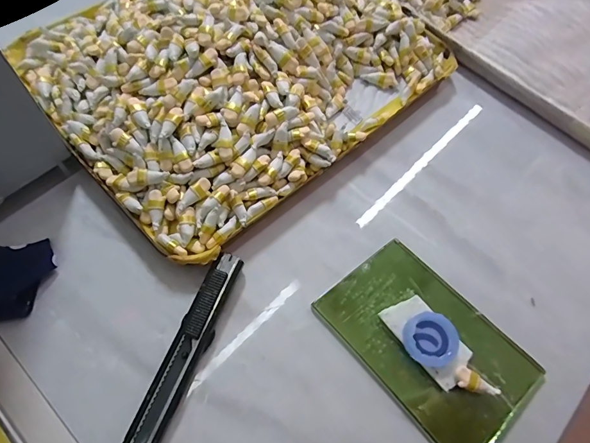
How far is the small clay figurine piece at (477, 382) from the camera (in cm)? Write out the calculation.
Opposite edges: (457, 369), (499, 394)
True size ≈ 2.4 cm
Size in pixels = √((499 - 457)² + (394 - 369)²) = 49 px
Focal length ≈ 370 px
Depth = focal length · true size / size in pixels = 370 · 2.4 / 49 = 18.1 cm
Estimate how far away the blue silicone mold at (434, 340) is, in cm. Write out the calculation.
Opposite edges: (401, 340), (460, 340)
True size ≈ 3.0 cm
Size in pixels = 460 - 401 = 59 px
Depth = focal length · true size / size in pixels = 370 · 3.0 / 59 = 18.8 cm
